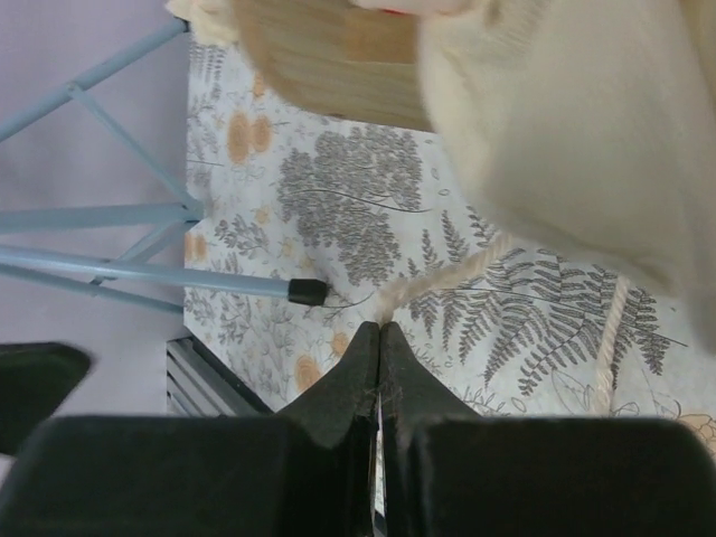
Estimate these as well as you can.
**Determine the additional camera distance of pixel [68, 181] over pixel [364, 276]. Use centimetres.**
~19.3 cm.

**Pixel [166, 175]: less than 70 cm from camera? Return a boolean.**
True

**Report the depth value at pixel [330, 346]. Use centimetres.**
~35.3 cm.

